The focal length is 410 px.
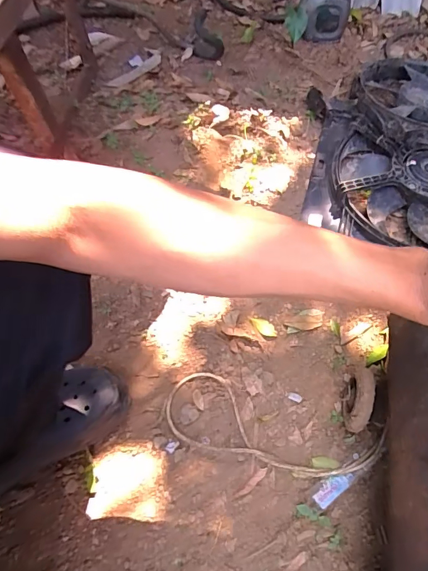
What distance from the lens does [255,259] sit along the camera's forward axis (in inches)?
10.48

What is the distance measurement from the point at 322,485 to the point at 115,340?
40.5 centimetres

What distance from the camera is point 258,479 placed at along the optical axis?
0.594 m

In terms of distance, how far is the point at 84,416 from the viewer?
0.609 metres

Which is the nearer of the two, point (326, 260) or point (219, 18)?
point (326, 260)

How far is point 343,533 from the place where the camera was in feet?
1.788

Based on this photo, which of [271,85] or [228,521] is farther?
[271,85]

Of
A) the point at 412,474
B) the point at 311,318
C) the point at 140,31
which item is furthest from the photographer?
the point at 140,31

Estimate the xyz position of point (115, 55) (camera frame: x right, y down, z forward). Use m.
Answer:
(-0.225, -0.582, 1.118)

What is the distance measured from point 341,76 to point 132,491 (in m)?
1.066

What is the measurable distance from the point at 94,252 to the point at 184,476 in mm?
451

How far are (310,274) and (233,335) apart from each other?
0.448 meters

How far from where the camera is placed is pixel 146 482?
0.616 meters

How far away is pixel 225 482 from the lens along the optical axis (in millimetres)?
604

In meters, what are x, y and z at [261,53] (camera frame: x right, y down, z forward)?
(0.152, -0.643, 1.133)

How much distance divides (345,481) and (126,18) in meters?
1.232

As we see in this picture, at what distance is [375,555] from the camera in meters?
0.530

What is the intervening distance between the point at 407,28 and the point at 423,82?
42.0 cm

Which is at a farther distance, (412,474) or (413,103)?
(413,103)

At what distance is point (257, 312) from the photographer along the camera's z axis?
28.98 inches

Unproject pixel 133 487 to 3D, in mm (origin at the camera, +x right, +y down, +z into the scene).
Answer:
(-101, 289, 615)

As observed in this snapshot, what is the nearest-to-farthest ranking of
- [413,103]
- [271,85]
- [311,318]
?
[311,318] → [413,103] → [271,85]

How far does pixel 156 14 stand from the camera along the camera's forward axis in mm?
1246
